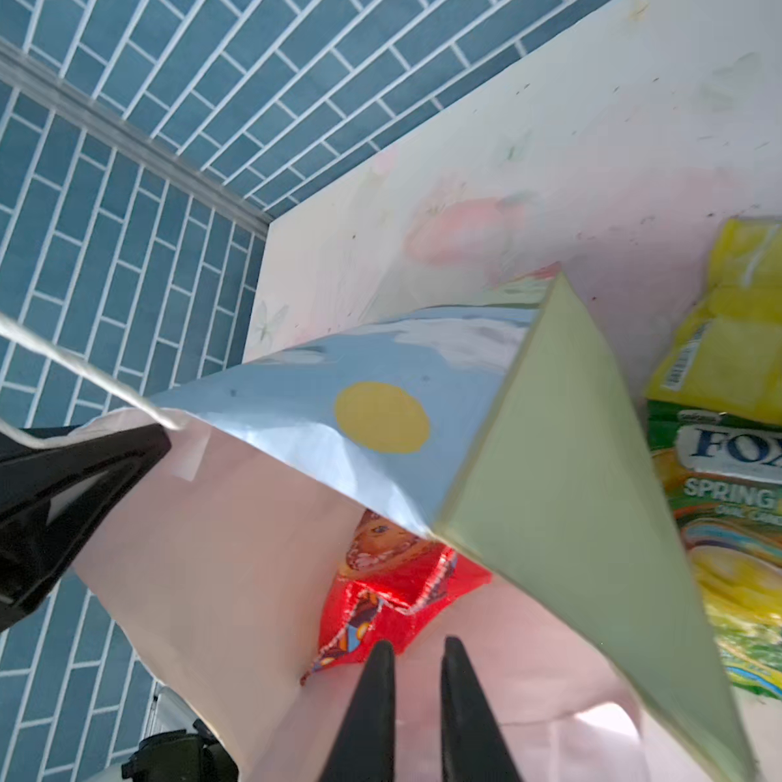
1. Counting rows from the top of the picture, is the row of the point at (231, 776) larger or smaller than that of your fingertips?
larger
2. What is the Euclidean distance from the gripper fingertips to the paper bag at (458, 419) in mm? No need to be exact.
69 millimetres
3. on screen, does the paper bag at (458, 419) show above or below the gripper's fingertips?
above
